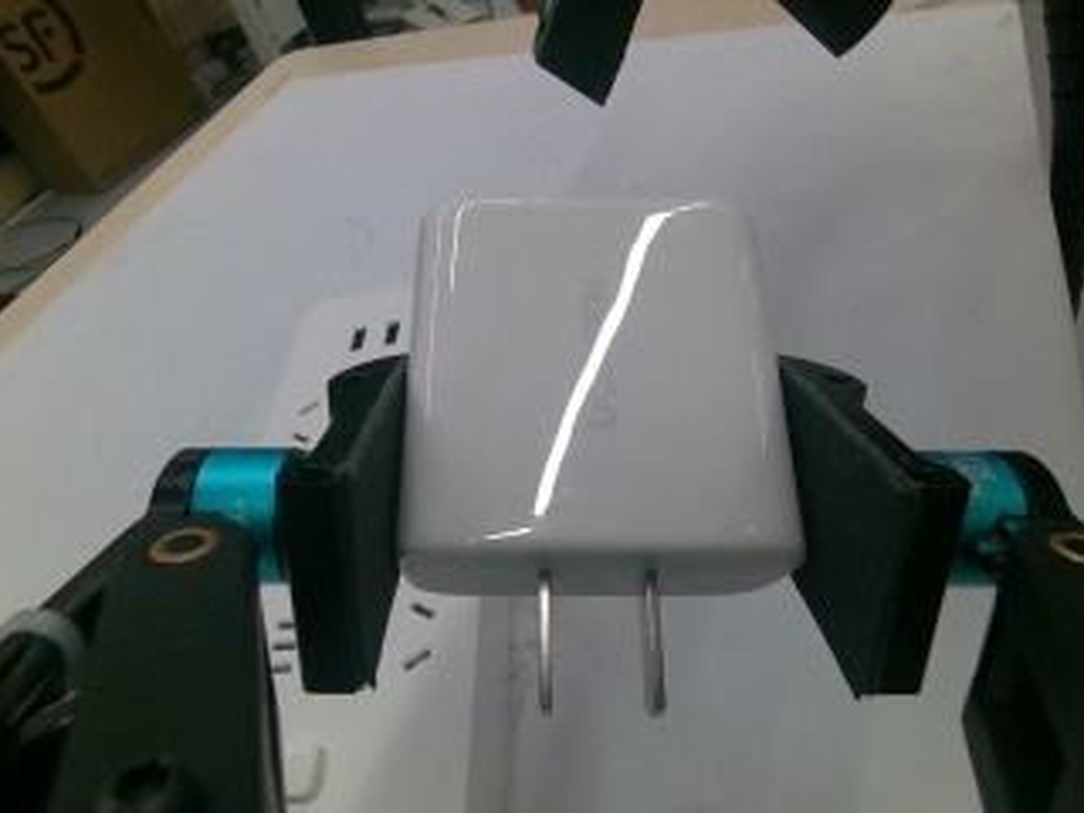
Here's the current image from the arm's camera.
The power strip at pixel (394, 746) from the charger block at pixel (597, 465), distance, in mm? Around 131 millimetres
I'd like to know which is nearer the camera: the power strip at pixel (394, 746) or the charger block at pixel (597, 465). The charger block
Estimate the charger block at pixel (597, 465)'s real width, not how big it looks in the image. [mm] Around 40 millimetres
